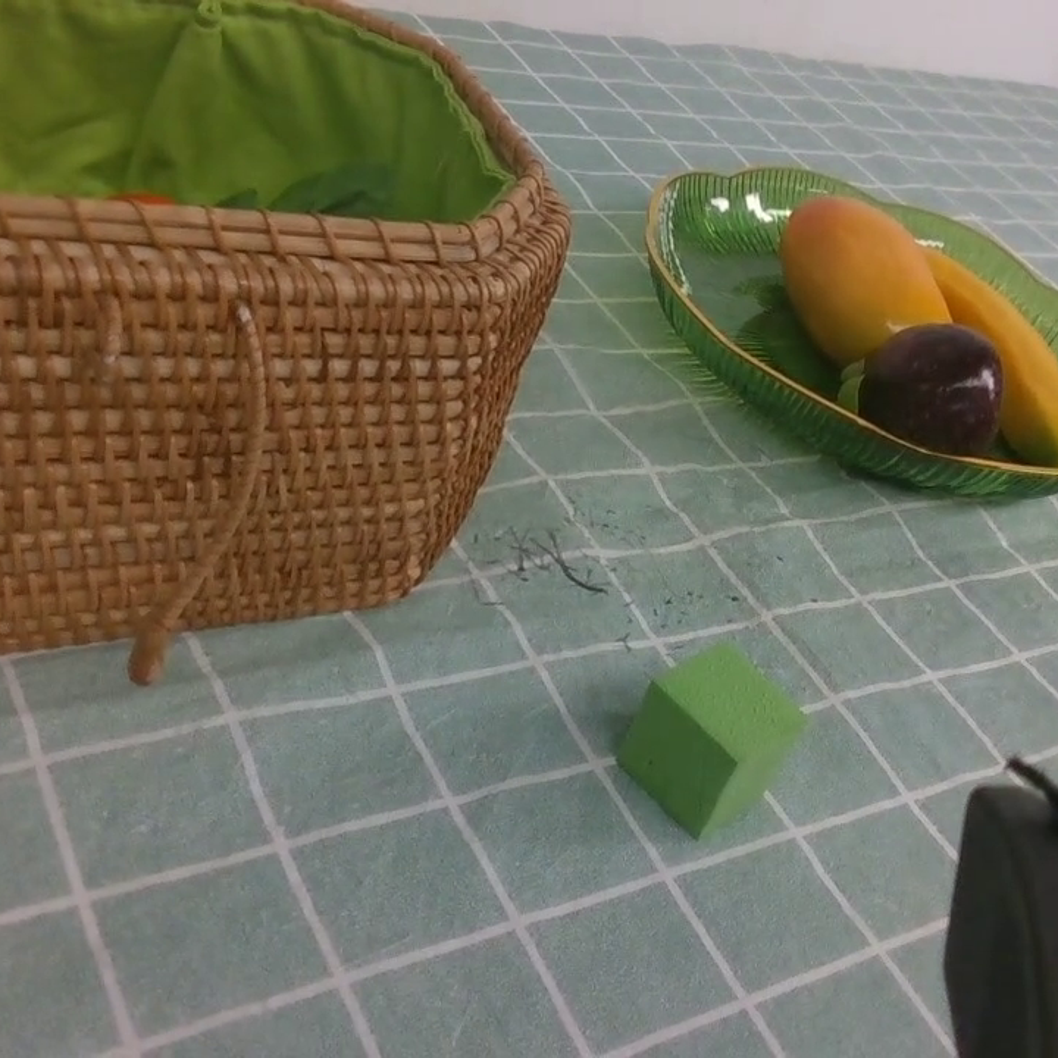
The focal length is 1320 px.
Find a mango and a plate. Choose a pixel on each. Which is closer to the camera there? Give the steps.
Mango: at (854, 269), depth ≈ 57.7 cm
Plate: at (717, 215), depth ≈ 65.3 cm
Depths: 57.7 < 65.3
Answer: mango
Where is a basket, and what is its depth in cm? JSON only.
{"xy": [18, 420], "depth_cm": 29.6}
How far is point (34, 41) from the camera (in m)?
0.39
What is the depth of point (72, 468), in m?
0.31
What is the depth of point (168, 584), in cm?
35.1
